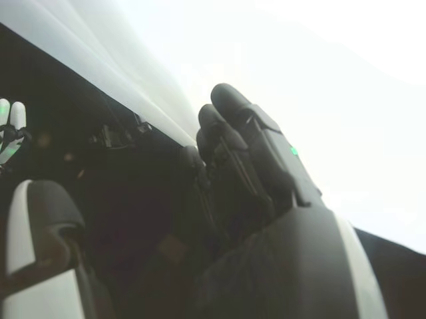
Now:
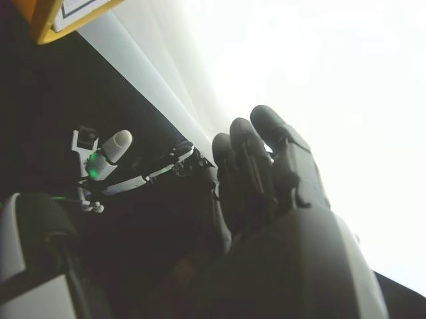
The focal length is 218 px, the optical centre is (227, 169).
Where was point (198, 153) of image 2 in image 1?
[138, 117]
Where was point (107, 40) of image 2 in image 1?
out of view
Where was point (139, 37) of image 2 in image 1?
out of view
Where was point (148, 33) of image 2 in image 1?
out of view
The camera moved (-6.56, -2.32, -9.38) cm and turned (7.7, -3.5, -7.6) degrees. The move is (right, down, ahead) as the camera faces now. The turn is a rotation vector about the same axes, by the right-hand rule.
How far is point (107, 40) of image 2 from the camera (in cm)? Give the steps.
Match in image 1: out of view, so can't triangulate
Depth by eye ≈ 39.0 cm
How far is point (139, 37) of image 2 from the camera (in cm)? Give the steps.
Match in image 1: out of view, so can't triangulate
Depth by eye ≈ 39.9 cm
